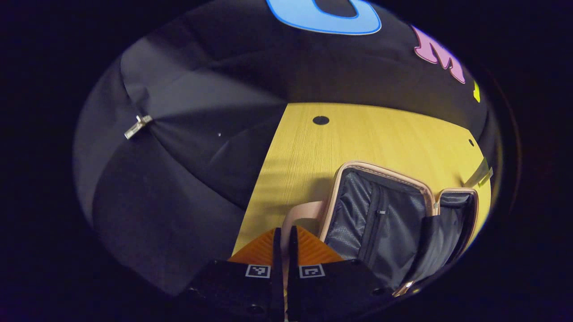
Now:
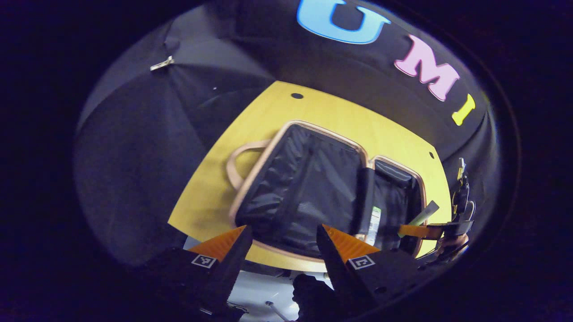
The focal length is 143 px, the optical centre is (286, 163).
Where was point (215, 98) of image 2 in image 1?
[225, 146]
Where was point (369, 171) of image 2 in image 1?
[437, 220]
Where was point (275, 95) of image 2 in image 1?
[295, 125]
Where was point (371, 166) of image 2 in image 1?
[437, 211]
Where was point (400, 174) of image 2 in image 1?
[459, 198]
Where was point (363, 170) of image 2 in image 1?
[430, 220]
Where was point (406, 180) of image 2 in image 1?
[464, 201]
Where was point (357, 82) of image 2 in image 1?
[384, 82]
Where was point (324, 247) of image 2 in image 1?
on the gripper
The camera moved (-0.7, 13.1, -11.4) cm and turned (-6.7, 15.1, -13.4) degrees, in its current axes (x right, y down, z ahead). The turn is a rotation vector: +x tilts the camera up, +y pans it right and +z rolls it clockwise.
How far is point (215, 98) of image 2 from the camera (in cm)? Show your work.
In image 1: (225, 146)
Lens distortion: too large to triangulate
Estimated depth ≈ 50.5 cm
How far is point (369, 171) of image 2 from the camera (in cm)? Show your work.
In image 1: (437, 220)
Lens distortion: too large to triangulate
Estimated depth ≈ 30.9 cm
